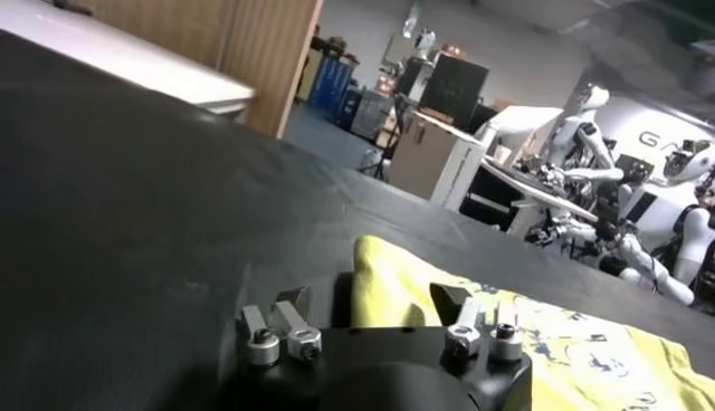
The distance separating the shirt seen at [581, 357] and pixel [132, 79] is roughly twenty-eight inches.
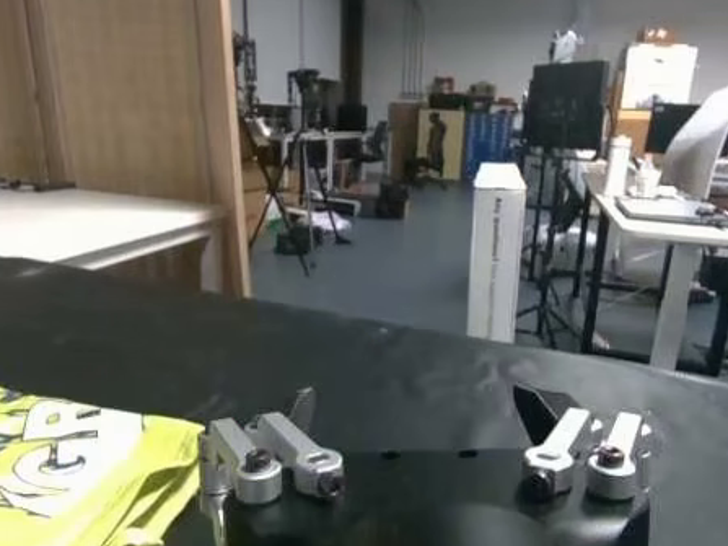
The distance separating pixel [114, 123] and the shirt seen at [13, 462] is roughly sixty-two inches.
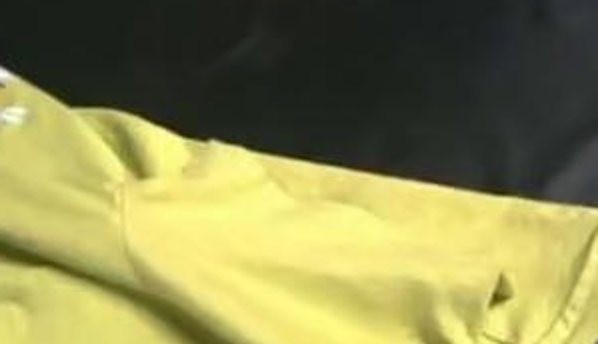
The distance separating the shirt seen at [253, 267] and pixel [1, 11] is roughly thirteen inches.
